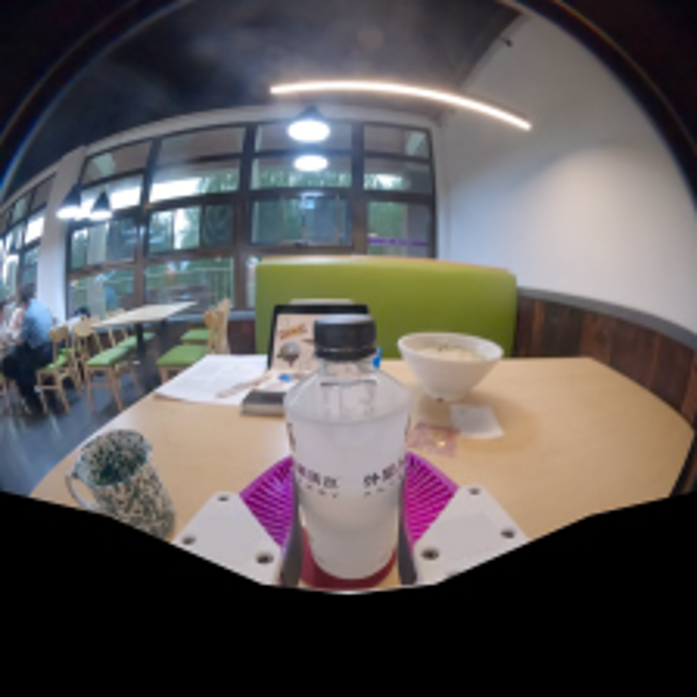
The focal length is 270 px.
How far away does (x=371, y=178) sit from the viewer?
257.8 cm

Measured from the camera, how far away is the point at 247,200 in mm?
2510

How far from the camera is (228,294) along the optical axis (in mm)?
2784

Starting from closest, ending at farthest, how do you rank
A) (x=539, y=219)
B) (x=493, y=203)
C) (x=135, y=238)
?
(x=539, y=219)
(x=493, y=203)
(x=135, y=238)

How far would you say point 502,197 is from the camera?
142.4cm

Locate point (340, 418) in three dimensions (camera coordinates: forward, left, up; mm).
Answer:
(92, 3, -25)

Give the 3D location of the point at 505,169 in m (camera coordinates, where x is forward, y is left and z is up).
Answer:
(1.292, -1.046, 1.195)

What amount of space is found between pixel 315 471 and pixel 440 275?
1268 mm

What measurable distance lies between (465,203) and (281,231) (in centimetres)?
188.1

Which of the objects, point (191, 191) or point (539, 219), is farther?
point (191, 191)

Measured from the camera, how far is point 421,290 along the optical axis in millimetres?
1236

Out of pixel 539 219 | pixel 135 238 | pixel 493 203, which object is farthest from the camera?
pixel 135 238

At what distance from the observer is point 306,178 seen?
2.54 m

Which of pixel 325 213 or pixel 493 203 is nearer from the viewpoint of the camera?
pixel 493 203

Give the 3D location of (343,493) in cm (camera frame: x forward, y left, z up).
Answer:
(10.1, 0.3, -6.0)

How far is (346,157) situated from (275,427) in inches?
122.10

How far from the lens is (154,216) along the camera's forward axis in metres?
2.29

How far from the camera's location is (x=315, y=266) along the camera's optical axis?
4.010ft

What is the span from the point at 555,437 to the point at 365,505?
0.38 metres

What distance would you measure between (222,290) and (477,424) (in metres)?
2.98

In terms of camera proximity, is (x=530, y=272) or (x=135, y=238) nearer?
(x=530, y=272)

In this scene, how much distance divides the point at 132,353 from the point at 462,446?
2547 millimetres

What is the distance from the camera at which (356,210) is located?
2667 millimetres
